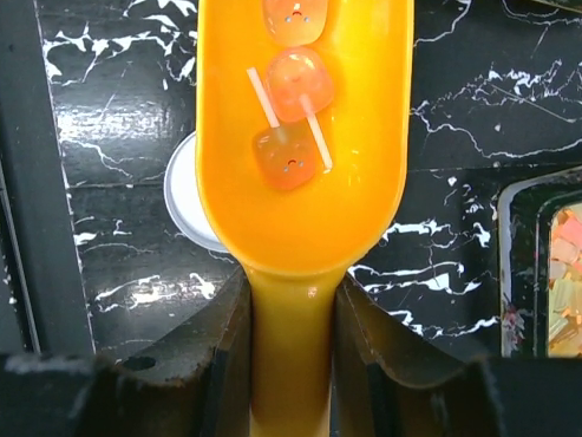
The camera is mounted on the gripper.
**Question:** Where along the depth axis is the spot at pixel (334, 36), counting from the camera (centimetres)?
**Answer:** 11.9

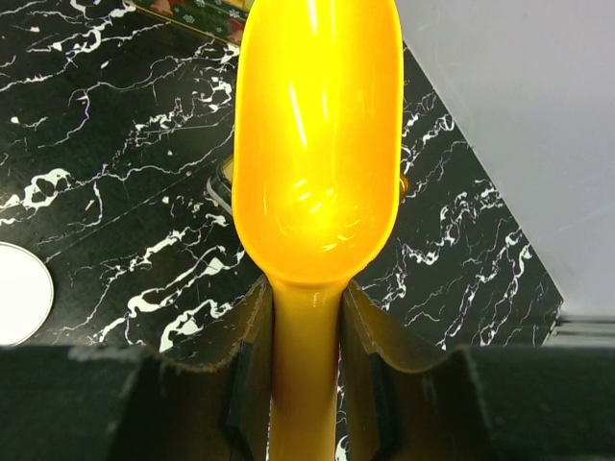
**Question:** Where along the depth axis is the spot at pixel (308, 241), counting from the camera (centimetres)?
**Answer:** 13.1

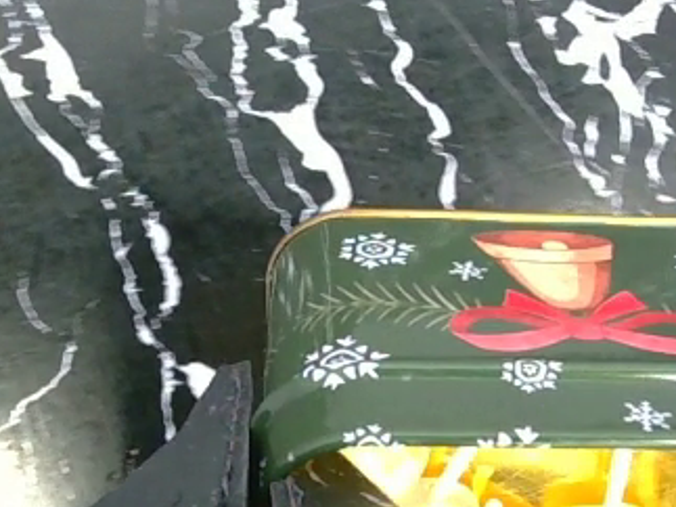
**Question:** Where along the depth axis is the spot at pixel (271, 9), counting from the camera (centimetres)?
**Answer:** 23.8

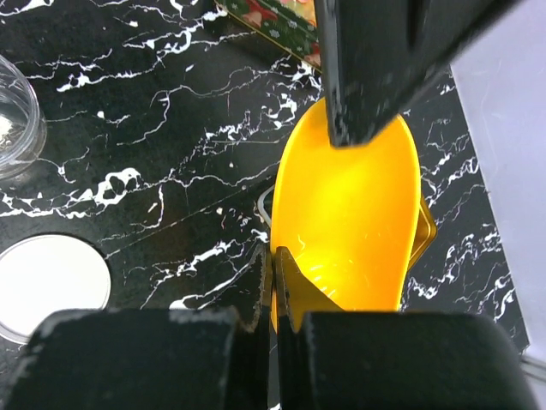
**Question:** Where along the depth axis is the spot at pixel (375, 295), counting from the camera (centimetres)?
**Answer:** 15.5

